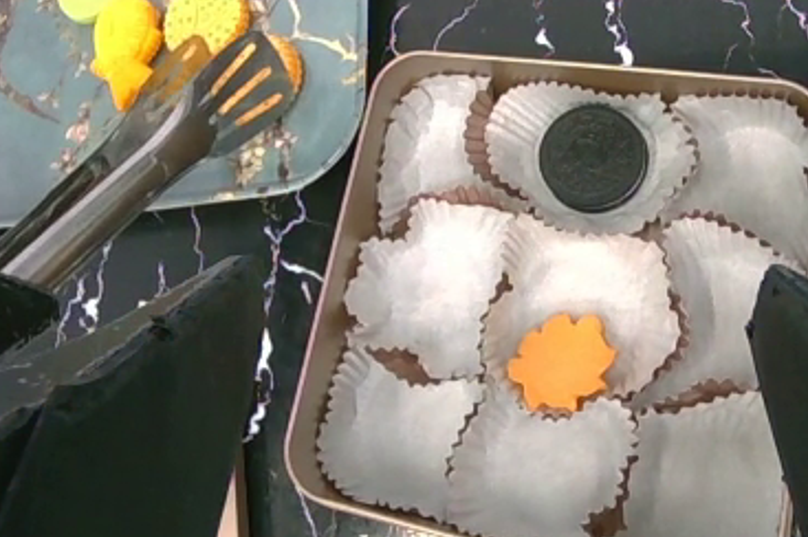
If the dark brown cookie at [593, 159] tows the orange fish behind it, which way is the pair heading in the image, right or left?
right

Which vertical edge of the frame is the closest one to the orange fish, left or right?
left

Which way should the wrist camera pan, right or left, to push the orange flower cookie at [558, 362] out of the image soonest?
left

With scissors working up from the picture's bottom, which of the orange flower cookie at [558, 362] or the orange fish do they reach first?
the orange flower cookie

